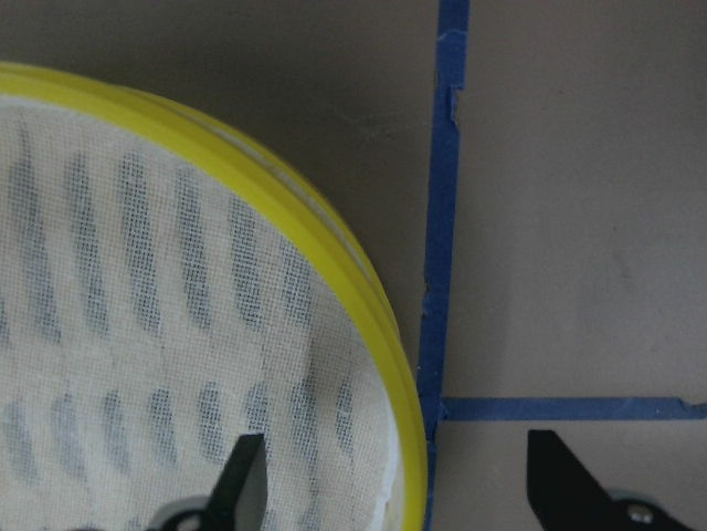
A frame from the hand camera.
Query: Does the camera see point <168, 461> from a shorter distance than point <63, 124>?
a) Yes
b) No
Result: b
Query: please estimate depth for point <285, 480>
a) 179 millimetres
b) 118 millimetres
Result: a
Query: What distance is there between point <539, 60> and point <151, 313>?
a) 28 millimetres
b) 153 millimetres
c) 49 millimetres
d) 86 millimetres
Result: b
Query: How far is point <151, 313> from me, looking through this camera?
a) 90 millimetres
b) 164 millimetres
c) 27 millimetres
d) 50 millimetres
Result: b
Query: From point <236, 256>, how far is point <256, 87>?
a) 25 millimetres
b) 86 millimetres
c) 57 millimetres
d) 37 millimetres
Result: c
Query: does point <256, 87> sit further than 280 millimetres away from the lens
a) Yes
b) No
Result: b
Query: what depth is point <539, 60> at
a) 88 millimetres
b) 331 millimetres
c) 171 millimetres
Result: c
Query: Distance of point <168, 461> relative to point <285, 480>?
a) 64 millimetres
b) 41 millimetres
Result: b
